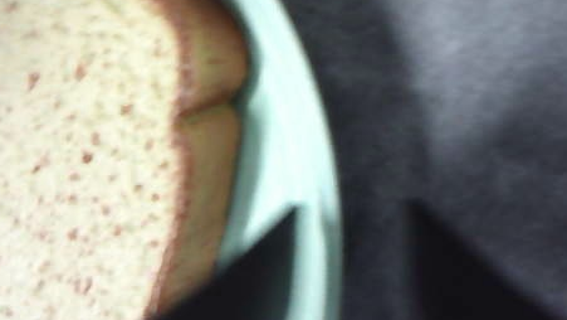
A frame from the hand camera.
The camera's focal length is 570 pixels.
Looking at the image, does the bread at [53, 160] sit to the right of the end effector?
no
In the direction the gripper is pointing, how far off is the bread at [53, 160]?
roughly 28 mm
